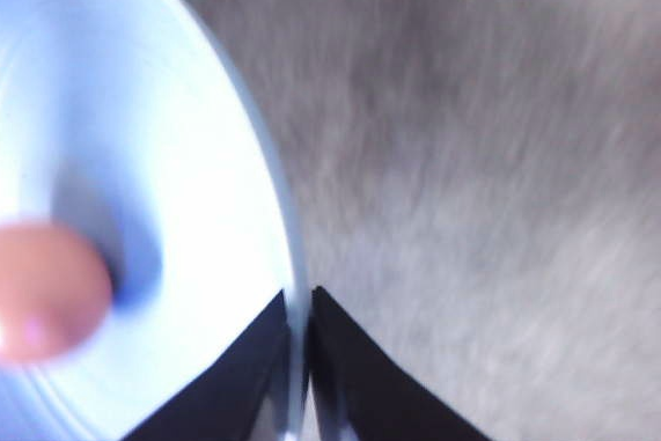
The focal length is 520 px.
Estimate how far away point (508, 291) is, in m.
0.174
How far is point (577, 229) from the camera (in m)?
0.159
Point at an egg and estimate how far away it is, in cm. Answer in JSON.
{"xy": [24, 294], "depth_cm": 16.0}
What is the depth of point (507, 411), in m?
0.178
